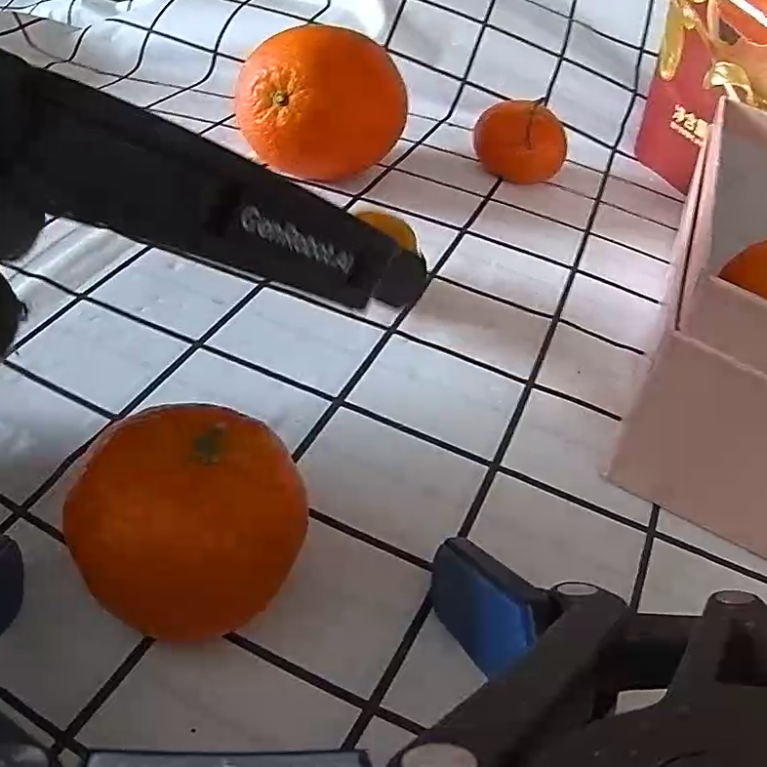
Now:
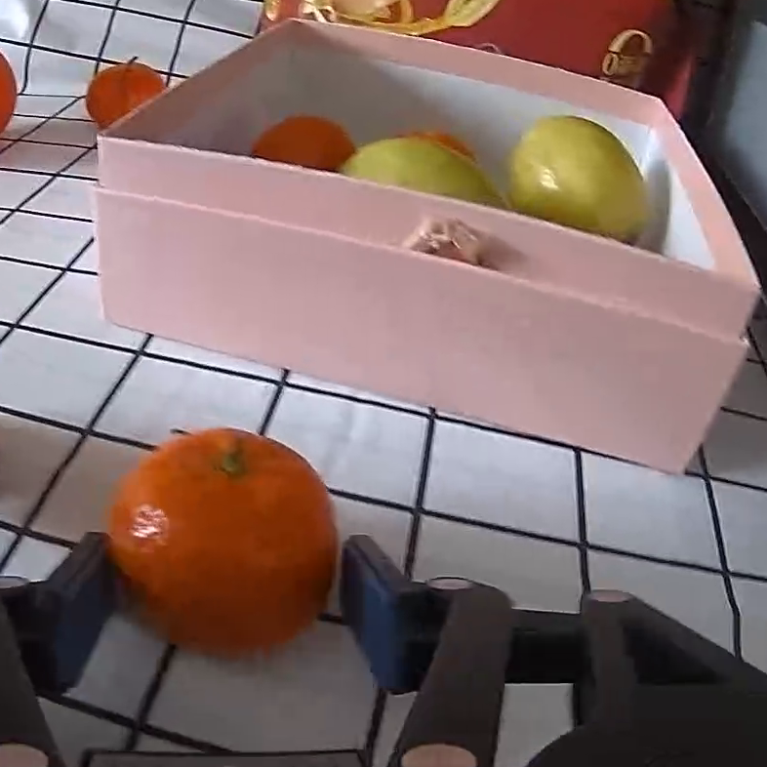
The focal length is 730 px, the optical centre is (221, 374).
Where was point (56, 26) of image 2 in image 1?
[415, 31]
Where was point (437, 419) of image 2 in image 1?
out of view
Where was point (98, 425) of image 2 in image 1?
hidden
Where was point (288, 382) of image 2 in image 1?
out of view
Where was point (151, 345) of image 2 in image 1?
[661, 522]
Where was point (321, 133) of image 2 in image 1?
out of view
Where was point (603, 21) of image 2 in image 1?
out of view
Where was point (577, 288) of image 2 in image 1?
out of view
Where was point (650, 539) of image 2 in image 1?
out of view
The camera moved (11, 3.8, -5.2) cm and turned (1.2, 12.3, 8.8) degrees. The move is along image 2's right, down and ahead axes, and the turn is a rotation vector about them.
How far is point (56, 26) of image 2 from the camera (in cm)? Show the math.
Same point in image 1: (415, 31)
Lens distortion: too large to triangulate
Depth by eye ~ 44.2 cm
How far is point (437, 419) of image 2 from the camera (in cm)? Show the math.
Same point in image 1: out of view, so can't triangulate
Depth by eye ~ 21.8 cm
